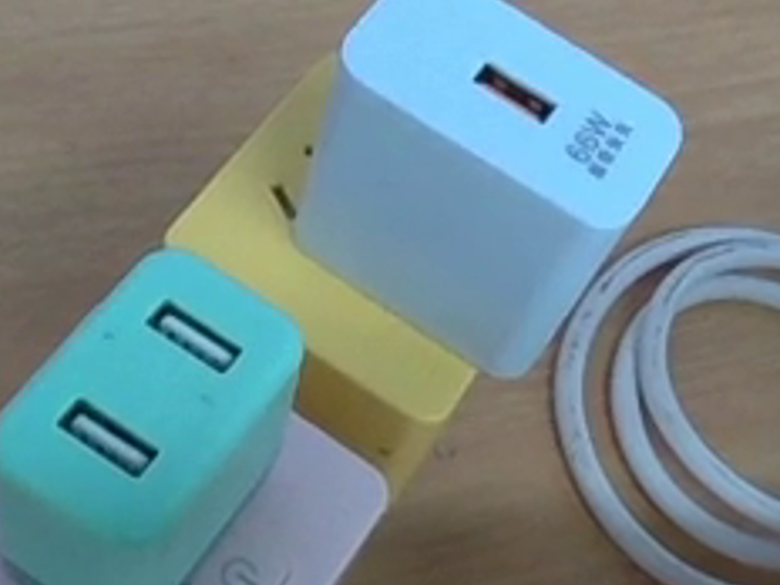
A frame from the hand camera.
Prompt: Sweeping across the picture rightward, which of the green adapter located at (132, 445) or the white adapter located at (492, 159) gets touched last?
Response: The white adapter

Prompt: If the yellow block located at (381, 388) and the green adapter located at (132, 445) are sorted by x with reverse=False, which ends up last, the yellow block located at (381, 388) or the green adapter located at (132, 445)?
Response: The yellow block

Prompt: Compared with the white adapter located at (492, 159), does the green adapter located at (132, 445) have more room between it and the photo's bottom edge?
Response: No

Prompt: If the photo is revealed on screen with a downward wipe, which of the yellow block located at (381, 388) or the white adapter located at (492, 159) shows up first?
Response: The white adapter

